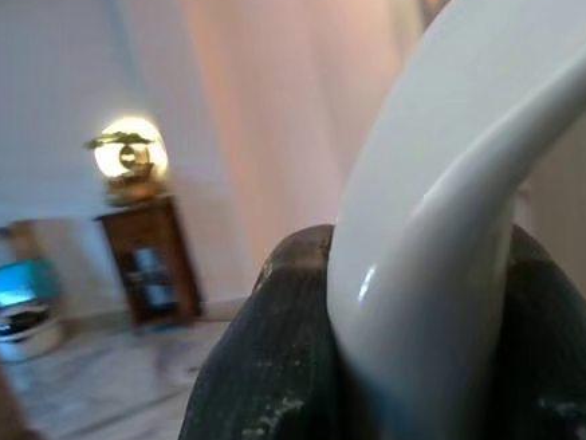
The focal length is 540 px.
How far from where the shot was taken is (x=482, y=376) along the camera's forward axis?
59 mm

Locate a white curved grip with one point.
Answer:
(431, 272)

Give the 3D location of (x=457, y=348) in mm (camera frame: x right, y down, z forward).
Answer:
(18, 14, 57)

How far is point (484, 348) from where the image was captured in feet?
0.190

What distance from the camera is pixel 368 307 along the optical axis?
0.190 ft

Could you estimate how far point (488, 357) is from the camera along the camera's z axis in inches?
2.33

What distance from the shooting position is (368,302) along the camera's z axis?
0.190ft

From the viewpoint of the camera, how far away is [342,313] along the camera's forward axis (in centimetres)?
6.2

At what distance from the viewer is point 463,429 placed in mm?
61

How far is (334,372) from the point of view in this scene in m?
0.062
